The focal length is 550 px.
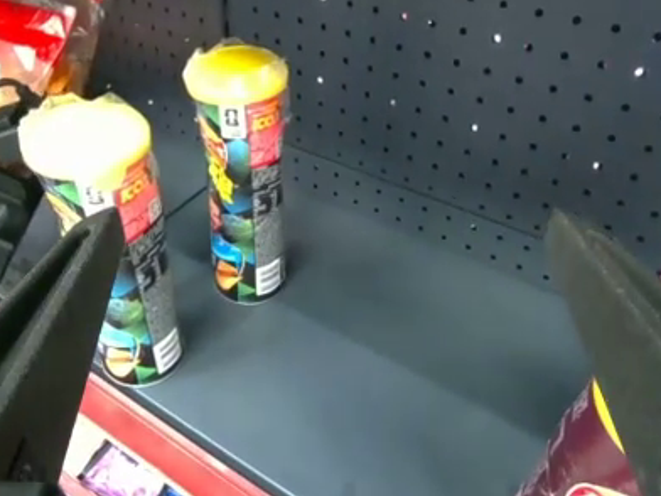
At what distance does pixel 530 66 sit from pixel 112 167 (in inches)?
12.26

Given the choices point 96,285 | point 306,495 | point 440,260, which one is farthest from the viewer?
point 440,260

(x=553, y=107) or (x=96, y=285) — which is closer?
(x=96, y=285)

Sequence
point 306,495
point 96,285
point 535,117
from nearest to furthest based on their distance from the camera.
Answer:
point 96,285 < point 306,495 < point 535,117

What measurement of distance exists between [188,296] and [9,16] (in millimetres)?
383

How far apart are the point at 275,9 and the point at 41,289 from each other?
47.1cm

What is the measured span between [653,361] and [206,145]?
33.9 centimetres

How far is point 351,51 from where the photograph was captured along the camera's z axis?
1.620 ft

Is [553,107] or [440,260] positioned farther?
[440,260]

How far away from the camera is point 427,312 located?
500 millimetres

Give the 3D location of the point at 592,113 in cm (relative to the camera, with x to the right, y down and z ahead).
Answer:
(19.0, -9.8, 42.2)

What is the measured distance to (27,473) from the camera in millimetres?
78

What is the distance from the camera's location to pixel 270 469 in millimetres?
381

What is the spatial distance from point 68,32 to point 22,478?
604 mm

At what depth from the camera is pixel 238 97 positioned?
35.1 centimetres

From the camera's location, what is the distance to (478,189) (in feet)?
1.676

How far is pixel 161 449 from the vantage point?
39.5cm

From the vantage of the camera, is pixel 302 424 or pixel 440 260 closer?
pixel 302 424

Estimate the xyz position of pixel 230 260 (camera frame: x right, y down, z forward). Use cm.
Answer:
(-8.3, 1.1, 45.7)

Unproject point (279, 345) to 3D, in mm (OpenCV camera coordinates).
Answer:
(-43, 81, 462)

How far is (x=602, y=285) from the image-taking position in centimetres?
10.8

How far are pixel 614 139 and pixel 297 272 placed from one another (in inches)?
10.95

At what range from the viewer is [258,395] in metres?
0.424
